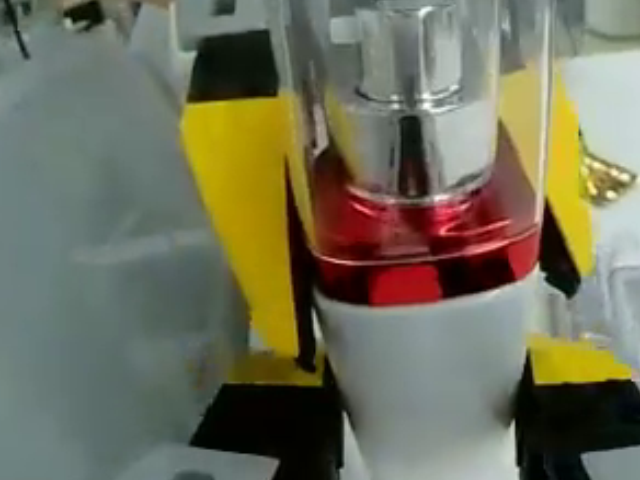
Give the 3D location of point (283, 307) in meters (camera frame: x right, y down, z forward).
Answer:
(-0.007, 0.013, 0.088)

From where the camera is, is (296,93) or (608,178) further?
(608,178)

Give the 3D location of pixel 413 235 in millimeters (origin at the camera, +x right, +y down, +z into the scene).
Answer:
(14, -1, 67)

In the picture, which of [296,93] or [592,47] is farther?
[592,47]

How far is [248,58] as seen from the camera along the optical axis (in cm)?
9.0

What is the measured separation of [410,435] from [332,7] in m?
0.079

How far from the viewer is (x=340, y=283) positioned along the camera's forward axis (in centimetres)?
7.2

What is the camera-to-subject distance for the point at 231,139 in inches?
3.24

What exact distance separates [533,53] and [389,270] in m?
0.039

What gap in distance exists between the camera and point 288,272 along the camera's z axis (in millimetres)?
85

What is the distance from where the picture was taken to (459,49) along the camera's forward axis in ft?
0.182

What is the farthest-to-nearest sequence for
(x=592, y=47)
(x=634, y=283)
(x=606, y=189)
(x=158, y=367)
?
(x=592, y=47) → (x=606, y=189) → (x=158, y=367) → (x=634, y=283)

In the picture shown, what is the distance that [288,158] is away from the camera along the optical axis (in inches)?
3.16

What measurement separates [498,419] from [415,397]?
0.83 inches

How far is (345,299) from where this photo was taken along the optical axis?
7.3cm

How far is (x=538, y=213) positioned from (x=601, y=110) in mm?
505

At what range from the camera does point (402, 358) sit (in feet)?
0.251

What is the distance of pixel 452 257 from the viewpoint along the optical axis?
68 mm

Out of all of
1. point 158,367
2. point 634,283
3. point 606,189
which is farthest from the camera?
point 606,189

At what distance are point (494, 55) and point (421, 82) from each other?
11 mm

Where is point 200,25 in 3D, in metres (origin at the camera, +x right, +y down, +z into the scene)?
(-0.033, -0.053, 0.109)

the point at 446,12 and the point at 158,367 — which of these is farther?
the point at 158,367
